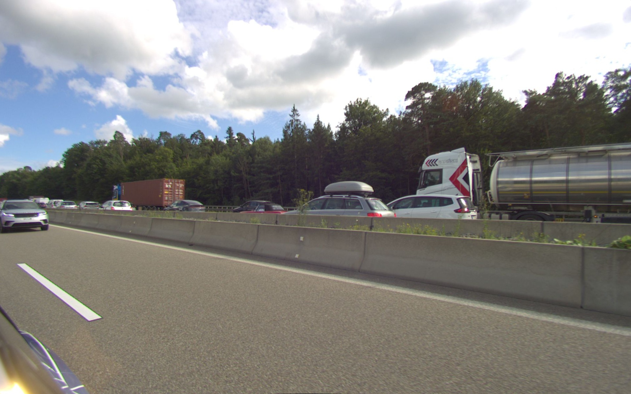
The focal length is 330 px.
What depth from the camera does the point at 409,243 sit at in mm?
6132

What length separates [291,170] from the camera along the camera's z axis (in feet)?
219

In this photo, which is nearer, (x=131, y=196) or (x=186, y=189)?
(x=186, y=189)

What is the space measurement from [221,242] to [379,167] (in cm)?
4394

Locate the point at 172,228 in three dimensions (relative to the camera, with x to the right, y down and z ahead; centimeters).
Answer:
(-524, 118, 1244)

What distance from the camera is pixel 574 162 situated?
42.7 feet

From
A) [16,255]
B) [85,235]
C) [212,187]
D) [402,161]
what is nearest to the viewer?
[16,255]

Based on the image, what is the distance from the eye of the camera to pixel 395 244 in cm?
629

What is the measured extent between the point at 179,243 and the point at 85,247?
2985mm

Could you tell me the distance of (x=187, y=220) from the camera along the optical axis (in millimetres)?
13354

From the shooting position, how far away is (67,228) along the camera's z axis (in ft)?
66.8

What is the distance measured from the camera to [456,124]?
47.7 metres

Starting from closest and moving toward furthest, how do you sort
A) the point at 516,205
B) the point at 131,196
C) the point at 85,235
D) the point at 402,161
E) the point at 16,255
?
the point at 16,255 < the point at 516,205 < the point at 85,235 < the point at 131,196 < the point at 402,161

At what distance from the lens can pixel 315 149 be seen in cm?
6267

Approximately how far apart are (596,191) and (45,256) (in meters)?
18.4

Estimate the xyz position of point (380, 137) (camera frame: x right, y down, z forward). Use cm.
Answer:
(1145, -935, 5378)

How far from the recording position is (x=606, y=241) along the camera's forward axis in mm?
5220

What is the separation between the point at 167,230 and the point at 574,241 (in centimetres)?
1227

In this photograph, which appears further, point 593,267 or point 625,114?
point 625,114

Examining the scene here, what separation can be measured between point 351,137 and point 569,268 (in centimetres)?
5163

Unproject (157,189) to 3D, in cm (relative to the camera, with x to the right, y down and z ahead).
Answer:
(-1686, -70, 3614)

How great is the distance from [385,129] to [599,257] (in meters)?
54.7
